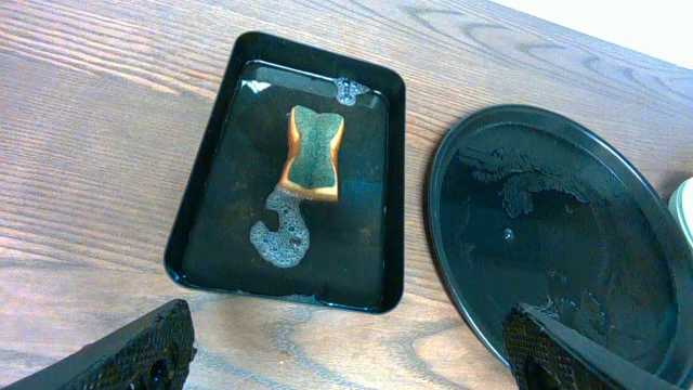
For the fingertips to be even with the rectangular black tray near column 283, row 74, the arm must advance 0.34 m.
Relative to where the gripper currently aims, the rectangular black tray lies 0.08 m left and 0.02 m up.
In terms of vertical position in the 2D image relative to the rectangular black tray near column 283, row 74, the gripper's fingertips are further down.
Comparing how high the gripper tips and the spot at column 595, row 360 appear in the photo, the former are higher.
